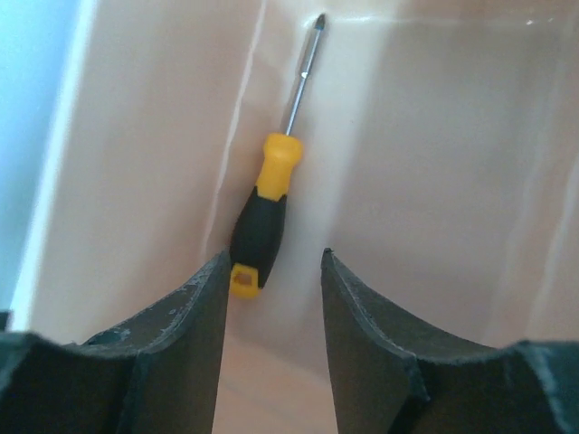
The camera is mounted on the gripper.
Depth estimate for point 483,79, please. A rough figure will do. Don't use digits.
twenty-two centimetres
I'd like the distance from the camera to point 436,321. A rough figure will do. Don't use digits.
twenty-two centimetres
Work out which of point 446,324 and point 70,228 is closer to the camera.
point 70,228
